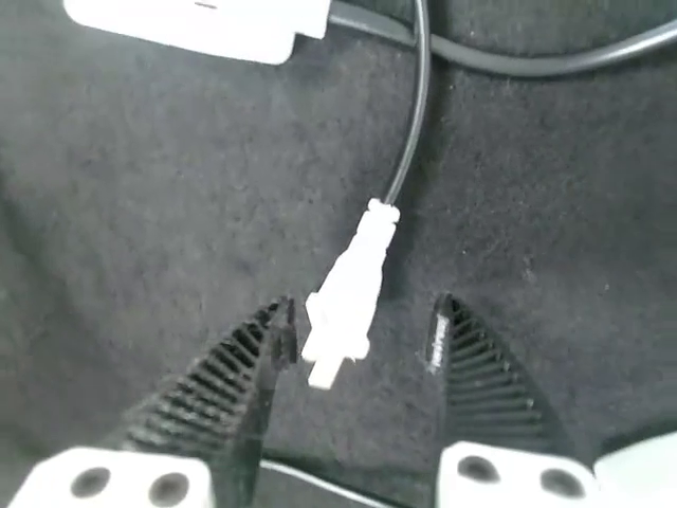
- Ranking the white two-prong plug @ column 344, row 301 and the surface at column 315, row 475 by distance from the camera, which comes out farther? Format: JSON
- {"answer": "surface at column 315, row 475"}
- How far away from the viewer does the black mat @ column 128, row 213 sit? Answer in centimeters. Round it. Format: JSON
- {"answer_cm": 14}
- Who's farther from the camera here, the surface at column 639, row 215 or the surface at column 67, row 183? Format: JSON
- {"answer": "surface at column 67, row 183"}
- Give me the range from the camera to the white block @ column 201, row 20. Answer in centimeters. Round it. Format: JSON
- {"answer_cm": 11}
